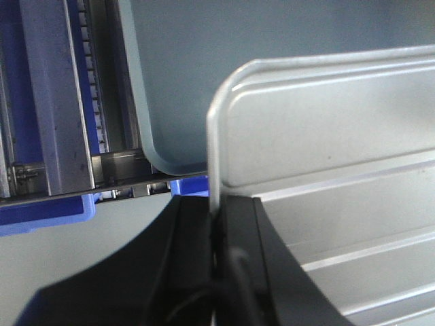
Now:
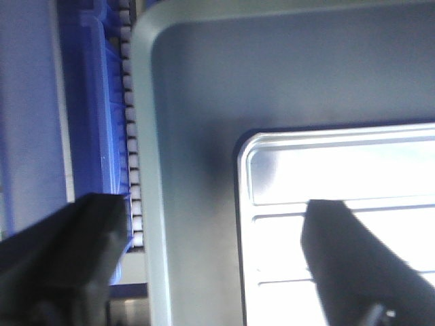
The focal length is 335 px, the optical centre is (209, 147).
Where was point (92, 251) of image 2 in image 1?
on the gripper
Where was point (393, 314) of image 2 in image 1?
out of view
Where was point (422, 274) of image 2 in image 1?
[293, 81]
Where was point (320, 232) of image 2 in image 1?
on the gripper
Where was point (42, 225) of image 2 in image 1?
on the gripper
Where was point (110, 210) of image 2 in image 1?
on the gripper
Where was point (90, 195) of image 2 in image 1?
on the gripper
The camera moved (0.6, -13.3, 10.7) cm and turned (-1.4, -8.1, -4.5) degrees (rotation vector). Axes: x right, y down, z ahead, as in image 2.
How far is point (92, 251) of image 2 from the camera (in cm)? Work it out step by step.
In image 1: it moves with the camera, so can't triangulate
Depth ≈ 8.3 cm
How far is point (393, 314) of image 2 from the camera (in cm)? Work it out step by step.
In image 1: out of view, so can't triangulate
Depth ≈ 6.9 cm
